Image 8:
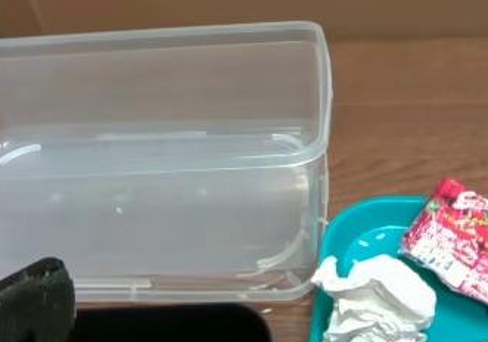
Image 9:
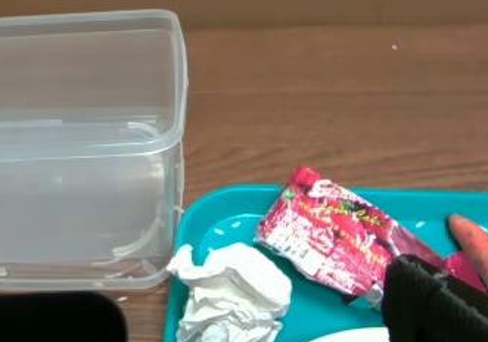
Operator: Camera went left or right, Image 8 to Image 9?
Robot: Right
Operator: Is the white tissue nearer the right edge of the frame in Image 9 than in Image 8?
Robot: No
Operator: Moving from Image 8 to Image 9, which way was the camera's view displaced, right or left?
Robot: Right
